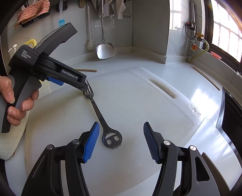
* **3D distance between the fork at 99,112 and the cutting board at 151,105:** 10 cm.
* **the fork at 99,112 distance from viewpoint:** 16 cm.
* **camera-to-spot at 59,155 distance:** 6 cm.
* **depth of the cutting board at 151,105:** 18 cm.
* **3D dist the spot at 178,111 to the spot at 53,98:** 30 cm.
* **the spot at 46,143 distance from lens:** 11 cm.
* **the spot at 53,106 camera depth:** 18 cm.
